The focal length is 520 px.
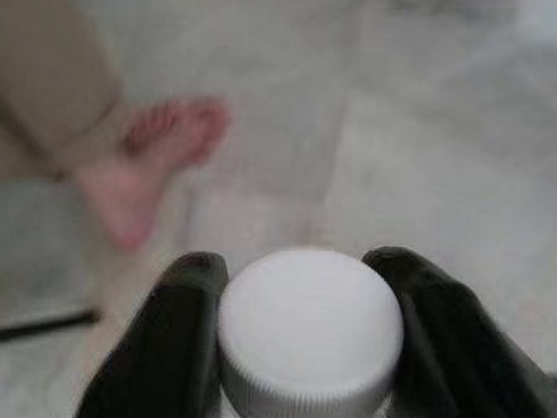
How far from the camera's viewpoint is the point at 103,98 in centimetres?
49.8

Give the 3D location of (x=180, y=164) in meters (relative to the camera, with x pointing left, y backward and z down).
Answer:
(0.140, -0.727, -0.064)

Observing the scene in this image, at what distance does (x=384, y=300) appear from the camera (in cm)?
7.9

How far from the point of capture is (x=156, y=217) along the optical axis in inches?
29.50

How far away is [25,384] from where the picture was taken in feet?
2.532

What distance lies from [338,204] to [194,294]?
0.611 m

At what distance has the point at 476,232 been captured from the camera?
2.106 ft

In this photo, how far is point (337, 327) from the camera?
0.075 m

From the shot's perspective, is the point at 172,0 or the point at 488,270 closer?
the point at 488,270

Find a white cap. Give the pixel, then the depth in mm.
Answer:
(309, 337), 74 mm

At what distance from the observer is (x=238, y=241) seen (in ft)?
2.289

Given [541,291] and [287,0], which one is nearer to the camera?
[541,291]

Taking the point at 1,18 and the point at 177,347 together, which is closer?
the point at 177,347

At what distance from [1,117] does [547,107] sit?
24.66 inches

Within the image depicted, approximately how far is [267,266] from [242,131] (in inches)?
26.62

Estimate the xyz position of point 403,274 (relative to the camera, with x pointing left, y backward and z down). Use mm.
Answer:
(-20, -84, 11)

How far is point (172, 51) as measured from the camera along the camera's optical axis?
32.23 inches

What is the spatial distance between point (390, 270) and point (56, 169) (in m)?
0.536
